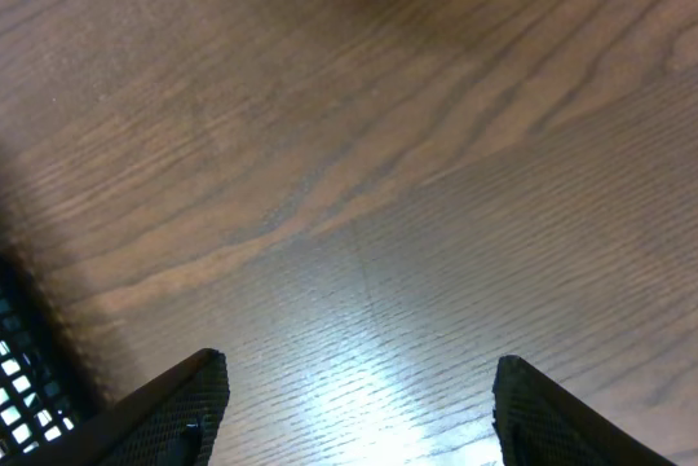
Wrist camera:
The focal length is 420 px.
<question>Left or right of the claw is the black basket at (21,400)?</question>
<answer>left</answer>
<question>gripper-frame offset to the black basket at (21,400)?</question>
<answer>left by 7.8 inches; down by 4.8 inches; forward by 4.2 inches</answer>
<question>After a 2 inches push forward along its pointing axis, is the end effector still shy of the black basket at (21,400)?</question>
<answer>yes</answer>
